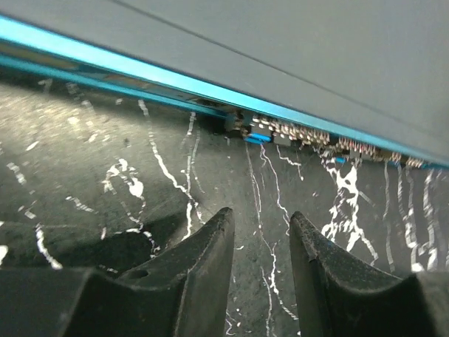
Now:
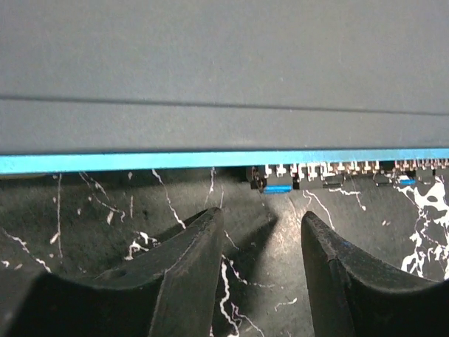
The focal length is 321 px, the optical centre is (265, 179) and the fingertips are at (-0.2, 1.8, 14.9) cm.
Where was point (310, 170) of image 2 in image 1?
[284, 128]
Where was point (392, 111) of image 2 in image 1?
[346, 97]
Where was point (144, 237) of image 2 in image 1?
[122, 164]
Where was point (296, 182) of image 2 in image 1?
[273, 136]
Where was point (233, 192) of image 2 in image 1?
[207, 140]
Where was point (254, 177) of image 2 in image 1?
[236, 127]
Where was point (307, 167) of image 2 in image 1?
[282, 125]
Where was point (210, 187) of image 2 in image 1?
[188, 131]
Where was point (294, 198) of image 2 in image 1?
[253, 157]
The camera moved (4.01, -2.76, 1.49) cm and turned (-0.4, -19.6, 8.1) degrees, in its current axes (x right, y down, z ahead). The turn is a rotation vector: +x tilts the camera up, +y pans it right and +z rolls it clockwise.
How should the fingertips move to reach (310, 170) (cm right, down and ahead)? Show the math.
Match in image 1: (284, 128)
Lens distortion: small
Corrected for the turn = (284, 128) rotated by (0.4, 19.6, -8.1) degrees = (392, 111)
Shift in x = 392 - 310 = 82 px
Pixels from centre = 392 - 265 = 127 px
Depth = (focal length * move right - pixels from centre * move ahead) / shift = (321 * 4.01 - 127 * 1.49) / 82 = (1287.21 - 189.23) / 82 = 1097.98 / 82 = 13.4 cm
Right of the camera = (x - centre x) * depth / focal length = (310 - 265) * 13.4 / 321 = 1.9 cm
Down from the camera = (y - centre y) * depth / focal length = (170 - 179) * 13.4 / 321 = -0.4 cm
From the fingertips = (right, down, depth) - fingertips = (1.9, -0.4, 13.4) - (-0.2, 1.8, 14.9) = (2.1, -2.2, -1.5) cm
Is that point where the fingertips would close? no
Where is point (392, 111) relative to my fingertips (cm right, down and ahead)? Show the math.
Match in image 1: (346, 97)
Lens distortion: small
Corrected for the turn = (346, 97) rotated by (0.4, 19.6, -8.1) degrees = (464, 61)
Shift in x = 464 - 392 = 72 px
Pixels from centre = 464 - 265 = 199 px
Depth = (focal length * move right - pixels from centre * move ahead) / shift = (321 * 4.01 - 199 * 1.49) / 72 = (1287.21 - 296.51) / 72 = 990.7 / 72 = 13.8 cm
Right of the camera = (x - centre x) * depth / focal length = (392 - 265) * 13.8 / 321 = 5.5 cm
Down from the camera = (y - centre y) * depth / focal length = (111 - 179) * 13.8 / 321 = -2.9 cm
From the fingertips = (right, down, depth) - fingertips = (5.5, -2.9, 13.8) - (-0.2, 1.8, 14.9) = (5.7, -4.7, -1.1) cm
Is that point where the fingertips would close? no
